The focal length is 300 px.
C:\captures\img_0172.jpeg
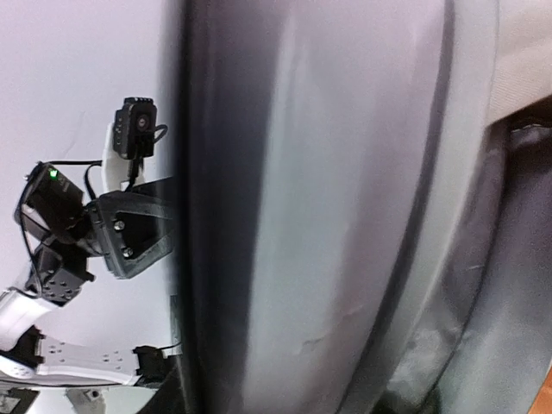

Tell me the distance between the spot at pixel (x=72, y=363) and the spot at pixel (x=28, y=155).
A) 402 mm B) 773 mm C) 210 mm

A

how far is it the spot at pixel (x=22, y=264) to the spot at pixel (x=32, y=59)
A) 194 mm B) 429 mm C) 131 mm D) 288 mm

B

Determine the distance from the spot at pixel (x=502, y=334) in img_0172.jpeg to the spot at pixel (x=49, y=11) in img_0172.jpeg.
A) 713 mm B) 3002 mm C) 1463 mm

A

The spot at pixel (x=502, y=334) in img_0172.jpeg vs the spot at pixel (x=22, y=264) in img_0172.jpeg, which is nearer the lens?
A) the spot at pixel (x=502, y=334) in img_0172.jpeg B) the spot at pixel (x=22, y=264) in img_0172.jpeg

A

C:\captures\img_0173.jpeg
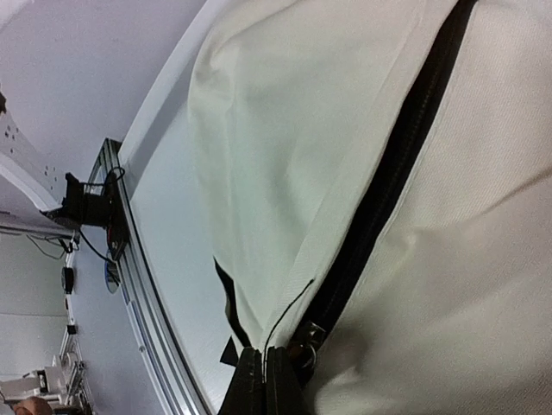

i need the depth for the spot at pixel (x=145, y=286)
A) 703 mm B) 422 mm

B

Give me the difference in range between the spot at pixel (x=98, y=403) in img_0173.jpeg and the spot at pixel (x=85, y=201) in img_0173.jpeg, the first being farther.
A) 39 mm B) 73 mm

B

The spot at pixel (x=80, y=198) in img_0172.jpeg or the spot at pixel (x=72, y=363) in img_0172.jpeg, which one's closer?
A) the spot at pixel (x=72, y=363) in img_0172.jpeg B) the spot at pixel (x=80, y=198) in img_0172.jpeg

B

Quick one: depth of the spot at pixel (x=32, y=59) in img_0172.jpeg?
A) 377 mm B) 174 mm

A

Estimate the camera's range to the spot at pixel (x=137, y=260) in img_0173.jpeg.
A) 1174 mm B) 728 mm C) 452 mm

C

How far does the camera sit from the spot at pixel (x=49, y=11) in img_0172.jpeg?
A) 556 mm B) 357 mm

B

